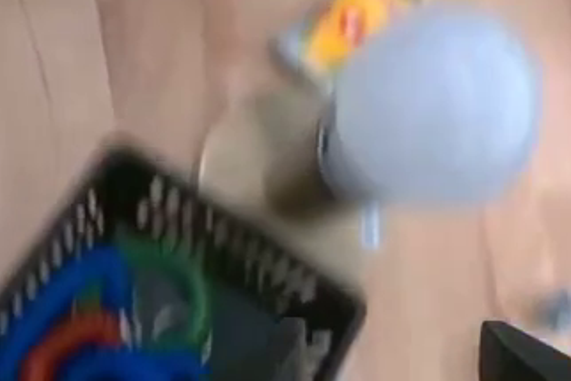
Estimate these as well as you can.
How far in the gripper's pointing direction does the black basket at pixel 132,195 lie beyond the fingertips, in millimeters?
About 112 mm.
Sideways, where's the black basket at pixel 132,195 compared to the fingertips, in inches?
3.7 in to the left.
